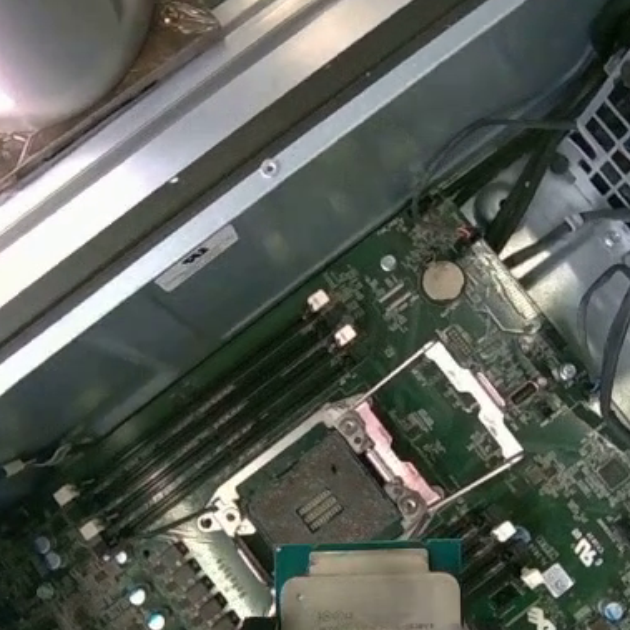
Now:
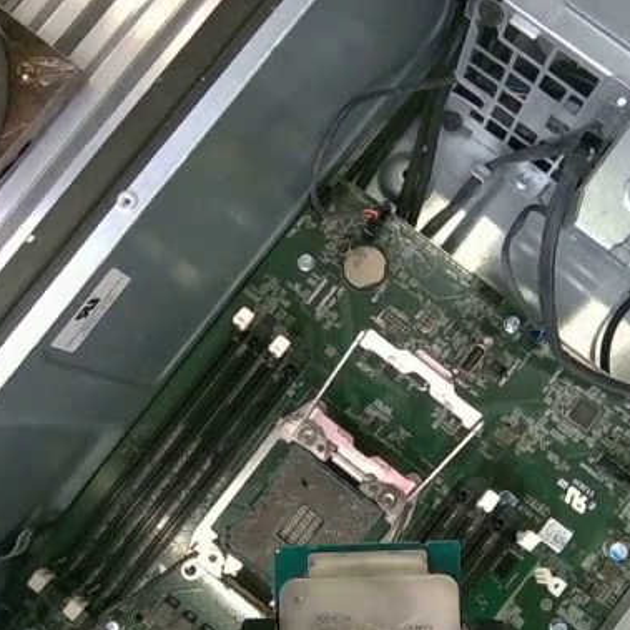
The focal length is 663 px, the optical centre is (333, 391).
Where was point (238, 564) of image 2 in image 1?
[252, 528]
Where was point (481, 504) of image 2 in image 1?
[496, 532]
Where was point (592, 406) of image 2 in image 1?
[623, 468]
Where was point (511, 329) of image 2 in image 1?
[565, 376]
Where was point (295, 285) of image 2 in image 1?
[372, 281]
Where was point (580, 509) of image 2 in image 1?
[587, 562]
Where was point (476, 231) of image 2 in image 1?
[554, 275]
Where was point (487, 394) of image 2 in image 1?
[526, 431]
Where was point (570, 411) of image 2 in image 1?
[601, 467]
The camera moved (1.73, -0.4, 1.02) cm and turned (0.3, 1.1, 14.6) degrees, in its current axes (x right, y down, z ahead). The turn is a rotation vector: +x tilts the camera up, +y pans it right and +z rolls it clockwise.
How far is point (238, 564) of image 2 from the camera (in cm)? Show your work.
Same point in image 1: (252, 528)
Lens distortion: small
With the camera's turn undone = (252, 528) rotated by (-0.3, -1.1, -14.6) degrees = (277, 550)
Shift in x = 277 - 238 = 39 px
Pixels from centre = 277 - 333 = -56 px
Depth = (focal length · move right - pixels from centre · move ahead) / shift = (663 · 1.73 - (-56) · 1.02) / 39 = (1146.99 - (-57.12)) / 39 = 1204.11 / 39 = 30.9 cm
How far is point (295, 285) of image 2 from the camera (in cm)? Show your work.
Same point in image 1: (372, 281)
Lens distortion: small
With the camera's turn undone = (372, 281) rotated by (-0.3, -1.1, -14.6) degrees = (331, 280)
Shift in x = 331 - 295 = 36 px
Pixels from centre = 331 - 333 = -2 px
Depth = (focal length · move right - pixels from centre · move ahead) / shift = (663 · 1.73 - (-2) · 1.02) / 36 = (1146.99 - (-2.04)) / 36 = 1149.03 / 36 = 31.9 cm
